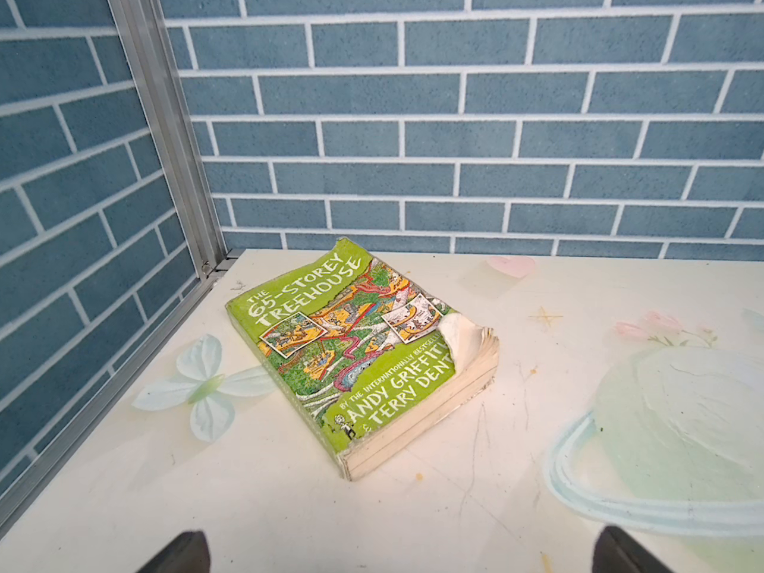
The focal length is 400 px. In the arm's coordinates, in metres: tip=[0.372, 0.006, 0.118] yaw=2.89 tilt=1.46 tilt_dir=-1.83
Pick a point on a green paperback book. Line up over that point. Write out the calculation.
Green paperback book: pixel (360, 353)
Spot straight below the gripper: below the picture
Error right in the picture ≈ -0.027 m
Error up in the picture ≈ 0.165 m
Picture right, in the arm's axes = (cos(yaw), sin(yaw)) = (cos(2.89), sin(2.89)) = (-0.969, 0.249)
Picture up, in the arm's axes = (-sin(yaw), cos(yaw)) = (-0.249, -0.969)
Move = error right × picture right + error up × picture up = -0.027 × (-0.969, 0.249) + 0.165 × (-0.249, -0.969) = (-0.015, -0.167) m
New position = tip + move = (0.372, 0.006) + (-0.015, -0.167) = (0.357, -0.161) m
Length of the move = √((-0.015)² + (-0.167)²) = 0.168 m
Lined up to begin with (within 0.02 m)? 0.168 ≥ 0.02, so no
